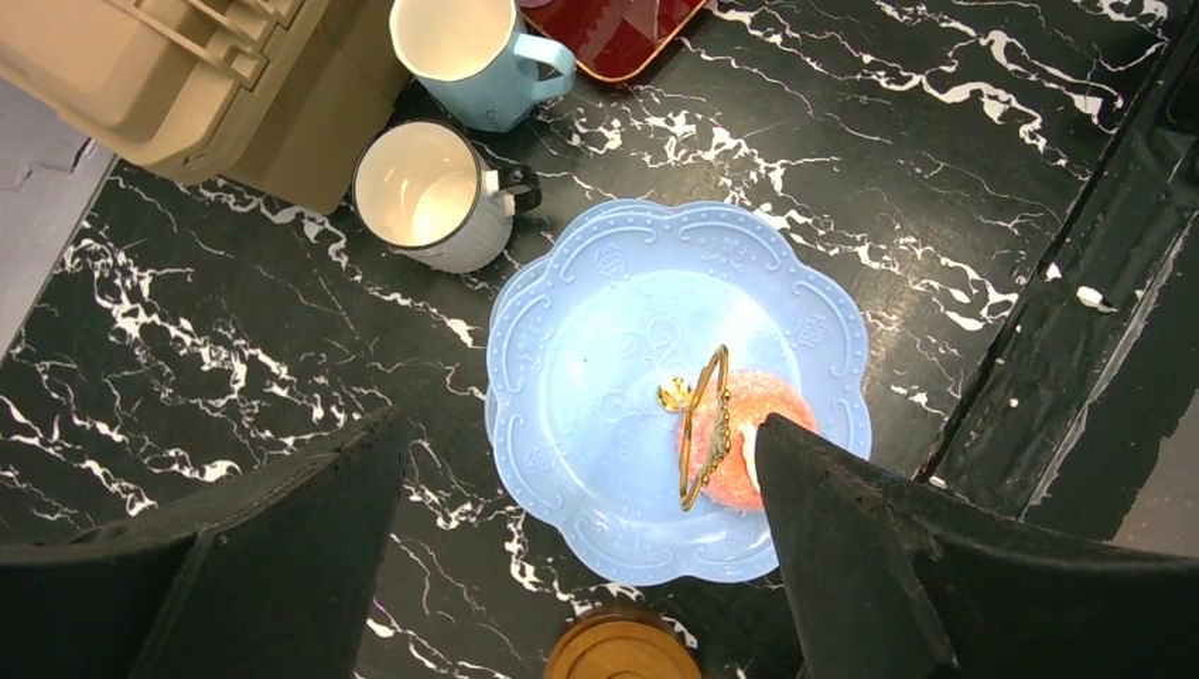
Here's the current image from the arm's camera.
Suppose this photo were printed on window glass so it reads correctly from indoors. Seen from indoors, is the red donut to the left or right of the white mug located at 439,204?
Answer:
Right.
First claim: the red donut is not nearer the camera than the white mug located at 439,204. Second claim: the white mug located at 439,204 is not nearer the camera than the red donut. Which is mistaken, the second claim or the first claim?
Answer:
The first claim.
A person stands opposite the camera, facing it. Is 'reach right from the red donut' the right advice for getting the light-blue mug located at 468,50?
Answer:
Yes.
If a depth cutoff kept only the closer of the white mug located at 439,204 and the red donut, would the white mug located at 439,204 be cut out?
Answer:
Yes.
